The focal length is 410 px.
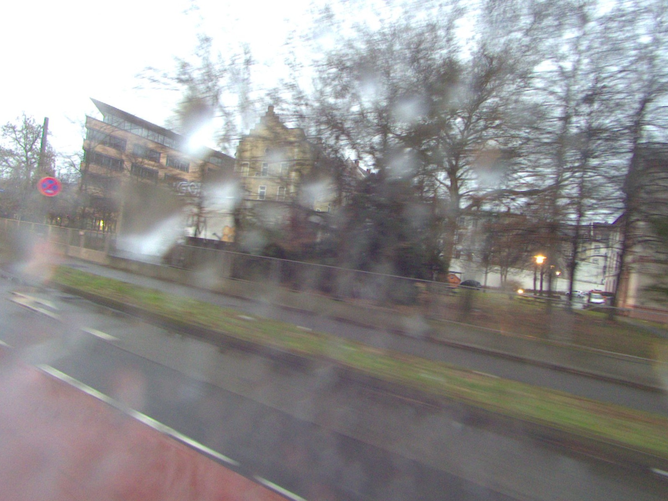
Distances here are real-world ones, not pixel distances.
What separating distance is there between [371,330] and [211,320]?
363 centimetres

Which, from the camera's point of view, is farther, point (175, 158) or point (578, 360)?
point (175, 158)

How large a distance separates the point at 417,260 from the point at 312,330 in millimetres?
10875

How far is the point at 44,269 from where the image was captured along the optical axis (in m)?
13.0

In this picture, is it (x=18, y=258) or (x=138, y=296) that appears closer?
(x=138, y=296)

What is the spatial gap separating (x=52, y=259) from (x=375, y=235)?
12.0 metres

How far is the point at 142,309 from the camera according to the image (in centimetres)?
846

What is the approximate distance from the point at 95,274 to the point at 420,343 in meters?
11.5

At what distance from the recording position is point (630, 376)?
7235 mm

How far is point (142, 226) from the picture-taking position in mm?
39245

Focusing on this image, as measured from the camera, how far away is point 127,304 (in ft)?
28.4

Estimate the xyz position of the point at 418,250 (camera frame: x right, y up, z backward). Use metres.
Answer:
(3.61, -0.01, -17.77)

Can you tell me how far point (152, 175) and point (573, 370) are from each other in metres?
15.0

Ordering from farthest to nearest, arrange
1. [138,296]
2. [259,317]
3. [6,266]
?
1. [6,266]
2. [138,296]
3. [259,317]

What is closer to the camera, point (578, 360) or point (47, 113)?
point (578, 360)

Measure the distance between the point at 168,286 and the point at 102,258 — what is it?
6.56 meters

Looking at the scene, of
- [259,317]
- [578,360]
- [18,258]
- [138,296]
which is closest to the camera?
[578,360]

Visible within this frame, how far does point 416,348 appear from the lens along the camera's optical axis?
814 centimetres

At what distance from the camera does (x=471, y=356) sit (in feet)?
26.2

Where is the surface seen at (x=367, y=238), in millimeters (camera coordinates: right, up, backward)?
(1451, 488, -18036)

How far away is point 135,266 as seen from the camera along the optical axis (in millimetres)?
15898

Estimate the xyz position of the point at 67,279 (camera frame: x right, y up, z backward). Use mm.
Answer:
(-7416, -785, -11241)

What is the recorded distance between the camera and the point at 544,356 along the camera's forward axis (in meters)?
7.95
